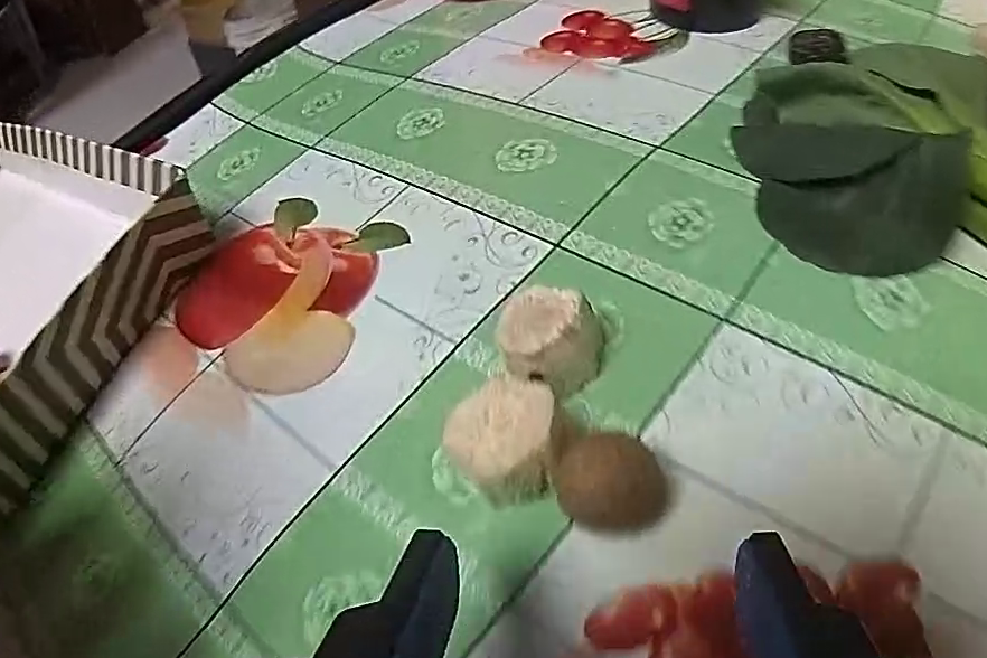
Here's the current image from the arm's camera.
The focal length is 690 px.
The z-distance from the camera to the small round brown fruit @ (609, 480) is 13.9 centimeters.
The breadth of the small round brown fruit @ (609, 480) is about 2.4 centimeters.
